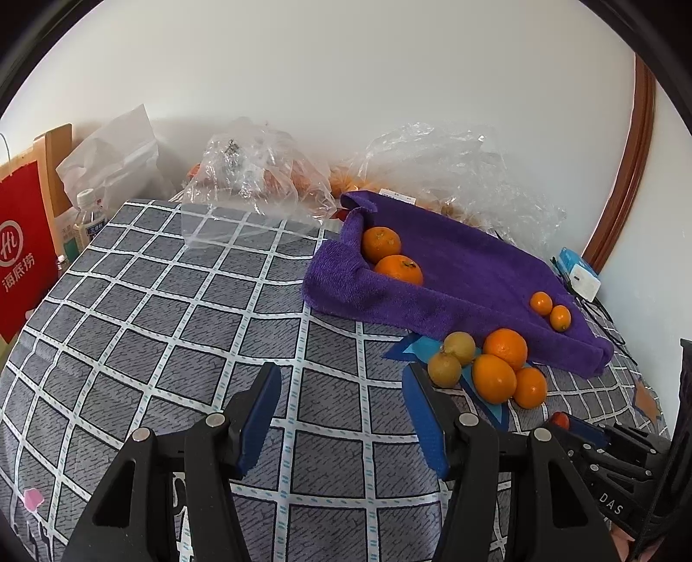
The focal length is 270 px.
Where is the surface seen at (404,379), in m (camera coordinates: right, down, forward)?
(0.027, 0.034, 0.109)

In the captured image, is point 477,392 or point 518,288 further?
point 518,288

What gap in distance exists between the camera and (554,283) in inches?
12.38

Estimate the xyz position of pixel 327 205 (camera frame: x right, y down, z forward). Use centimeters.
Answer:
(-1.5, -9.8, 26.2)

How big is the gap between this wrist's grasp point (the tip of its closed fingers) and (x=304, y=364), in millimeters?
33

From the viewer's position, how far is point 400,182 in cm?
39.3

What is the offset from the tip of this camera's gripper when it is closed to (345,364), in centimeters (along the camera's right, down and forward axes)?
(0.3, 0.6, 3.6)

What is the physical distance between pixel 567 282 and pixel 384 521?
54.8cm

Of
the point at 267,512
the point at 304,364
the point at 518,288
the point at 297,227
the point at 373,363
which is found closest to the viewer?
the point at 267,512

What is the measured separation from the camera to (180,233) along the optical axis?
228mm

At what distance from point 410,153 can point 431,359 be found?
35.6 cm

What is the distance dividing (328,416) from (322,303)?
8.1 cm

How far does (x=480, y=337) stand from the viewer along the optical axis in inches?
7.76

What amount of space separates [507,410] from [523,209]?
1.338 ft

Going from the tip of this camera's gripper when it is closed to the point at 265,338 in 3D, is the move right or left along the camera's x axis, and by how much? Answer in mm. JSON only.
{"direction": "left", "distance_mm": 50}

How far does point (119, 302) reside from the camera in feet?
0.49

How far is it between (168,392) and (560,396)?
1.051 feet

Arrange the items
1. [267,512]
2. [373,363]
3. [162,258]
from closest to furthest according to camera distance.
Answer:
[267,512] → [373,363] → [162,258]

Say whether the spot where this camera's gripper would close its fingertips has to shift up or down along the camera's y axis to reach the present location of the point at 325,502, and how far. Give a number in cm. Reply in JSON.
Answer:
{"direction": "down", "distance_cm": 6.1}

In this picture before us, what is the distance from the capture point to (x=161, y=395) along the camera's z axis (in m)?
0.12

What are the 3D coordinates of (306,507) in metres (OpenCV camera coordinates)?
(-0.017, 0.096, 0.095)

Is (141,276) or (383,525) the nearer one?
(383,525)

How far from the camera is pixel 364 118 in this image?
383mm

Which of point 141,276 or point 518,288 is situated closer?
point 141,276

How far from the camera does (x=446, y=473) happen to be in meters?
0.06

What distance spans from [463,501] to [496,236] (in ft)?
1.42

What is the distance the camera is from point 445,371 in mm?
162
